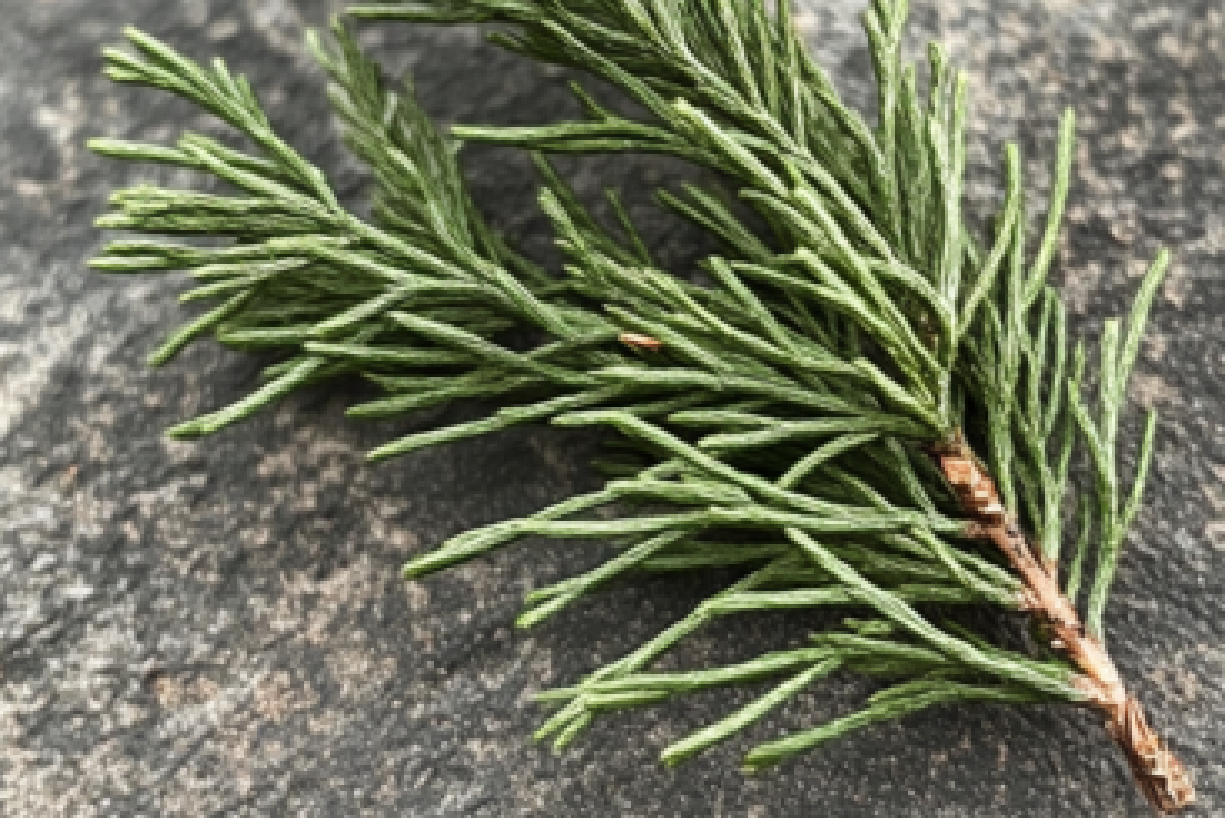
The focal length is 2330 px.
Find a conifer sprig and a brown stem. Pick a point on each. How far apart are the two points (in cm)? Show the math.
Conifer sprig: at (725, 365), depth ≈ 19.5 cm
Brown stem: at (1069, 636), depth ≈ 19.6 cm
Difference across the image ≈ 3.7 cm
Depth difference = 19.6 - 19.5 = 0.1 cm
Straight-line distance = √(difference across the image² + depth difference²) = √(3.7² + 0.1²) = 3.7 cm
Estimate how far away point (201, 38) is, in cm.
25.4
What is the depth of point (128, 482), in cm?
22.5
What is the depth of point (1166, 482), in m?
0.217
